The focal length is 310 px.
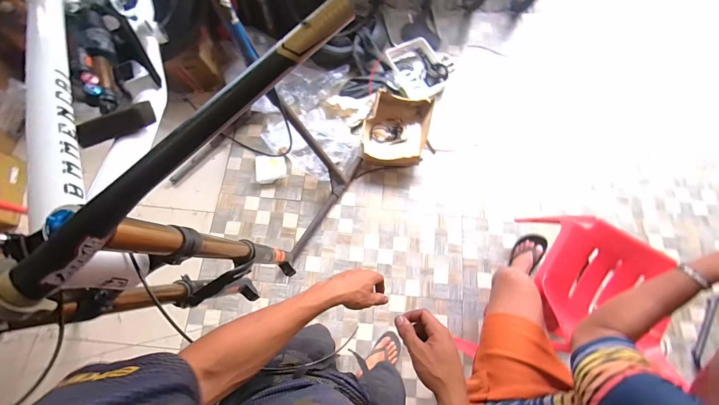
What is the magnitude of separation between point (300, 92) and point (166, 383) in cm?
160.0

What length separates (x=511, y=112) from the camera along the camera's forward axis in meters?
1.762

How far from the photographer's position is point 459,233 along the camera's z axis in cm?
148.9

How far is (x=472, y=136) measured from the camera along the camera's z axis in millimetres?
1678

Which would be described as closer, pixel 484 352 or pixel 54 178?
pixel 54 178

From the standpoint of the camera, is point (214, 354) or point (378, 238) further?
point (378, 238)

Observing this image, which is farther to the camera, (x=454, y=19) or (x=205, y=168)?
(x=454, y=19)

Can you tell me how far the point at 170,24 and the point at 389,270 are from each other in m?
1.429

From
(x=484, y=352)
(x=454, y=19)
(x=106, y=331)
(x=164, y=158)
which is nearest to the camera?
(x=164, y=158)

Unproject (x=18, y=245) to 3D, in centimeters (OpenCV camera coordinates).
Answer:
(-31.2, 3.9, 28.2)

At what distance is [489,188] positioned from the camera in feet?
5.185

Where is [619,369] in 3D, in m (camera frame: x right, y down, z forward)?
(0.449, 0.287, 0.530)

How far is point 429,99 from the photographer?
1.604 m

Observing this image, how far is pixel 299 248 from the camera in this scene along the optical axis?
143.2 centimetres

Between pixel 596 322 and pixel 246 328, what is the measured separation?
747 millimetres

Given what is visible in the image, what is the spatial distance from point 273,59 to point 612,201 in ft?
6.256

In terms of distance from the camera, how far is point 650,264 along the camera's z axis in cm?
94.6

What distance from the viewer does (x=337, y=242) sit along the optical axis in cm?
145.7

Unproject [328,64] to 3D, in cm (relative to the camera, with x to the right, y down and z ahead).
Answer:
(-17.1, -77.1, 171.9)

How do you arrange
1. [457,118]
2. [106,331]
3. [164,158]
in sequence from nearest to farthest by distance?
[164,158], [106,331], [457,118]

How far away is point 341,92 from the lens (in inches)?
66.76

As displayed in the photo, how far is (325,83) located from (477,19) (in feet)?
3.376

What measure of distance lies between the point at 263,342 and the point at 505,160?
159.6 cm
